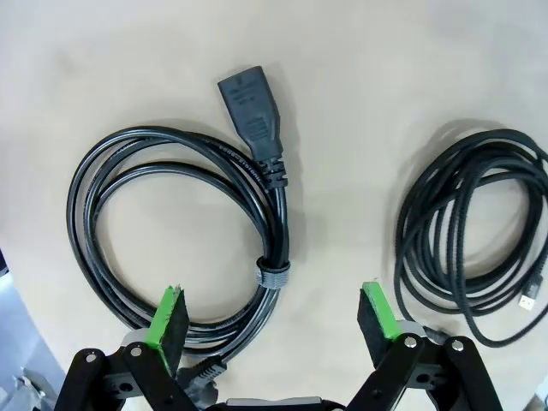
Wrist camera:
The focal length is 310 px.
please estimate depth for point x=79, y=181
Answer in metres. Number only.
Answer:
0.165
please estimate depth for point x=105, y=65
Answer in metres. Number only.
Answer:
0.148
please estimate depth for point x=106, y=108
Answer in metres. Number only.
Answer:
0.158
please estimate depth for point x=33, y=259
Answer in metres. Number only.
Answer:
0.198
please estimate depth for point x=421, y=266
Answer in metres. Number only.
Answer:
0.181
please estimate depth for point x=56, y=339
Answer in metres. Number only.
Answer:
0.232
